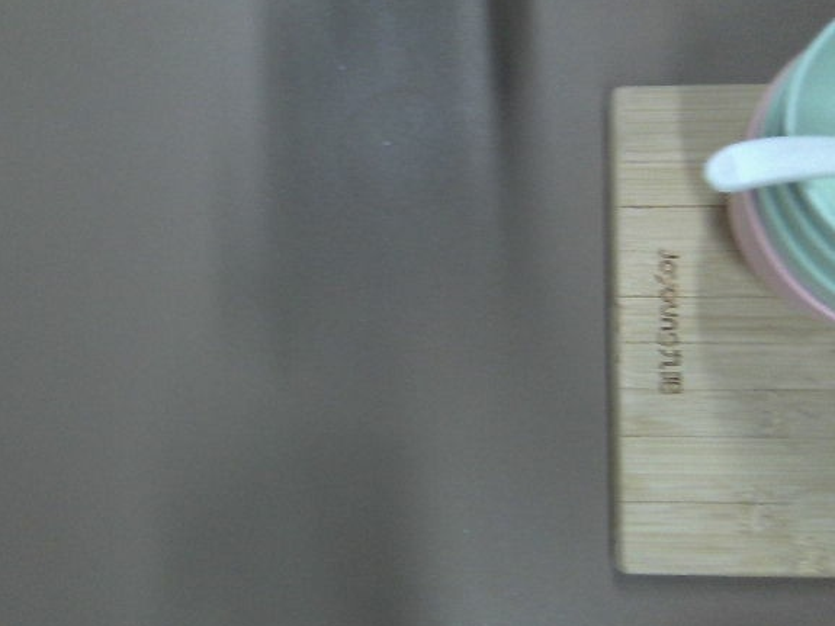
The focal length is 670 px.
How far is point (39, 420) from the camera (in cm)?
35.4
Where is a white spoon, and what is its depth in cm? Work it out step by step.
Pixel: (755, 163)
Edge pixels: (766, 138), (774, 184)
Apparent size = sqrt((774 - 766)^2 + (184 - 138)^2) = 47 px
Real size: about 1.7 cm
Distance = focal length * real size / apparent size = 670 * 1.7 / 47 = 24.2 cm
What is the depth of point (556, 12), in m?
0.356
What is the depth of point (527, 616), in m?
0.326
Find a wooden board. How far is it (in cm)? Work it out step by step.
Pixel: (723, 374)
Edge pixels: (722, 86), (722, 574)
Apparent size = 574 - 86 = 488 px
Real size: about 23.8 cm
Distance = focal length * real size / apparent size = 670 * 23.8 / 488 = 32.7 cm
